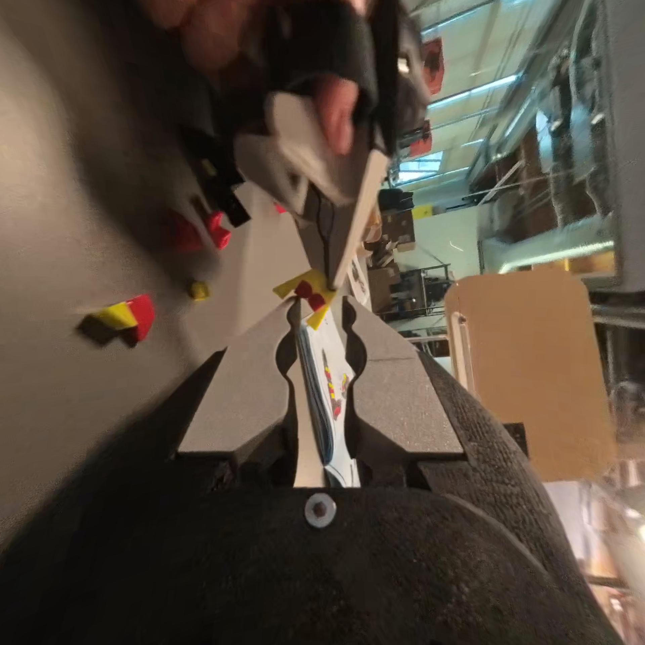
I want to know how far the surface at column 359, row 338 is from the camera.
Around 0.102 meters.
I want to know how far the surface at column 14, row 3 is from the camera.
Around 0.072 meters.
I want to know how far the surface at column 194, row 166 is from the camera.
Around 0.130 meters.
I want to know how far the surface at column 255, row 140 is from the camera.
Around 0.121 meters.
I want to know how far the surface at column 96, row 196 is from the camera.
Around 0.087 meters.
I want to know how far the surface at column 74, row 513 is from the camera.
Around 0.072 meters.
